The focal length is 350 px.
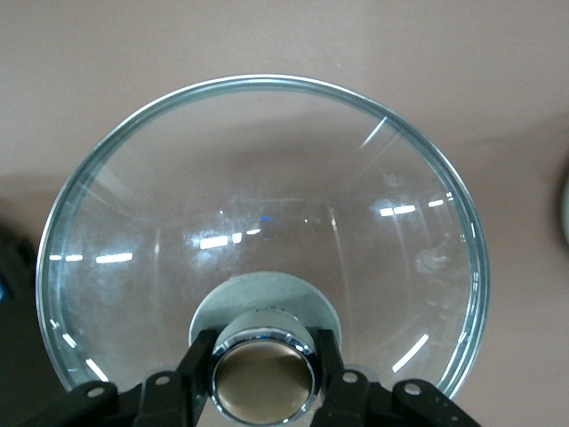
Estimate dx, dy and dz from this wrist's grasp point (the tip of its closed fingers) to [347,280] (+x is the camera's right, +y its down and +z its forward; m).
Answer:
(0.071, 0.002, 0.188)

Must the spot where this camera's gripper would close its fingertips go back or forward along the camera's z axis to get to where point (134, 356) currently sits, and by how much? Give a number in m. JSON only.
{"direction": "forward", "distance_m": 0.058}

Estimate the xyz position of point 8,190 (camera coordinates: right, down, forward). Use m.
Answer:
(-0.357, -0.034, 0.437)

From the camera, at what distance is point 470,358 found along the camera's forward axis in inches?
7.75

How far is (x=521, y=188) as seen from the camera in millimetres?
413

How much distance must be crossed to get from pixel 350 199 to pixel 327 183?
28 millimetres

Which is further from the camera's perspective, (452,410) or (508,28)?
(508,28)

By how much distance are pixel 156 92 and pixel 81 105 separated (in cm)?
9.2

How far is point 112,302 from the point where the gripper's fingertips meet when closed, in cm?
11.4

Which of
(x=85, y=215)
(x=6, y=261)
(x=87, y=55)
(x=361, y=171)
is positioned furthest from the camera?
(x=6, y=261)

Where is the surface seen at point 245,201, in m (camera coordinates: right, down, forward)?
(-0.040, -0.015, 0.334)

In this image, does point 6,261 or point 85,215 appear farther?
point 6,261

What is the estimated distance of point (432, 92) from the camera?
380 millimetres

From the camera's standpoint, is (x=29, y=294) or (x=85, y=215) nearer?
(x=85, y=215)

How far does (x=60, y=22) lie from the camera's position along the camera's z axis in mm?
368

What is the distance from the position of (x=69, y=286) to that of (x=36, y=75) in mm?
324

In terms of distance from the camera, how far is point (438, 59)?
0.368 metres

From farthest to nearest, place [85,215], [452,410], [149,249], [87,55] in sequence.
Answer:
1. [87,55]
2. [149,249]
3. [85,215]
4. [452,410]

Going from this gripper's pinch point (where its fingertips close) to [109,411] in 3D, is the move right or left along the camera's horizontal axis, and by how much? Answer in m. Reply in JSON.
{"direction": "left", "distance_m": 0.044}

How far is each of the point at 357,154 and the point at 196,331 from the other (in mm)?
242

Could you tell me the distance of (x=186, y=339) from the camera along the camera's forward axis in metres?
0.248

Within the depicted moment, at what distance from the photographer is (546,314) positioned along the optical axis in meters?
0.473

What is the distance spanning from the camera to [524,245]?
1.440ft

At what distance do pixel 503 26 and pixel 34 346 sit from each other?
65.6 centimetres

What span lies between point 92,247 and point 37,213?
1.056ft

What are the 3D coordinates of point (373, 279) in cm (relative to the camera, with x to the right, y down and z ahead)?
(8.5, 6.1, 33.8)

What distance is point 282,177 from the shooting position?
341 mm
